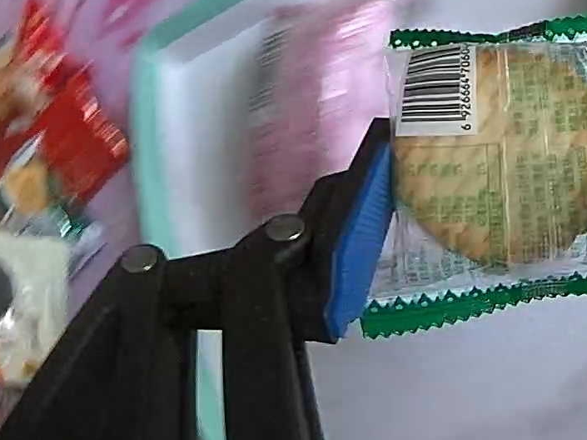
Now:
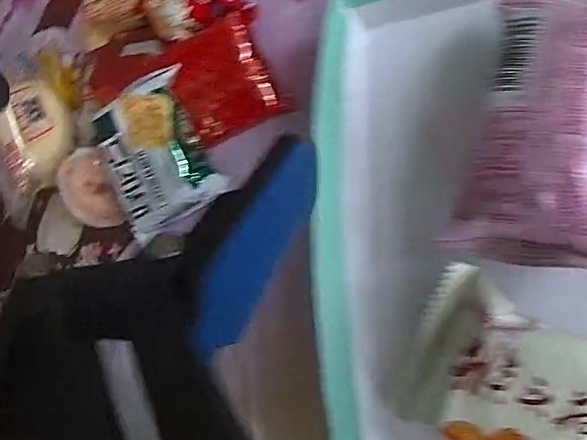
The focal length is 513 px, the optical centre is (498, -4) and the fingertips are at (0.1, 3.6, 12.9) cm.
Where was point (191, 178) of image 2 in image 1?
[73, 233]
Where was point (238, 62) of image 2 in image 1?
[84, 121]
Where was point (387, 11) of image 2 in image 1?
[189, 45]
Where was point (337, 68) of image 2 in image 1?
[152, 111]
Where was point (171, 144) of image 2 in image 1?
[51, 207]
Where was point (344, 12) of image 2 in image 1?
[149, 58]
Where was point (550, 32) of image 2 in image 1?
[298, 41]
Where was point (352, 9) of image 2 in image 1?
[158, 51]
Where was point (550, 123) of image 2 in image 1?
[291, 135]
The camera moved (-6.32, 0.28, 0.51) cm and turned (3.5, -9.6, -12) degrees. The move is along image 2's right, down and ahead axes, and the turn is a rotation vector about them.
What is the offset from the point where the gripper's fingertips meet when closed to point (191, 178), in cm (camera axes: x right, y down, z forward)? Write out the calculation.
Match in image 1: (73, 233)
Lens distortion: too large to triangulate
Depth ≈ 19.1 cm
Right of the camera ≈ -13.9 cm
Down from the camera ≈ 8.2 cm
Offset = (right, down, depth) - fingertips = (-13.9, 8.2, 19.1) - (0.1, 3.6, 12.9) = (-14.0, 4.6, 6.2) cm
Between the fingers? no
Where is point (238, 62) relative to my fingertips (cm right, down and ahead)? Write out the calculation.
Match in image 1: (84, 121)
Lens distortion: too large to triangulate
Depth ≈ 21.9 cm
Right of the camera ≈ -12.3 cm
Down from the camera ≈ 3.1 cm
Offset = (right, down, depth) - fingertips = (-12.3, 3.1, 21.9) - (0.1, 3.6, 12.9) = (-12.4, -0.5, 9.0) cm
Between the fingers? no
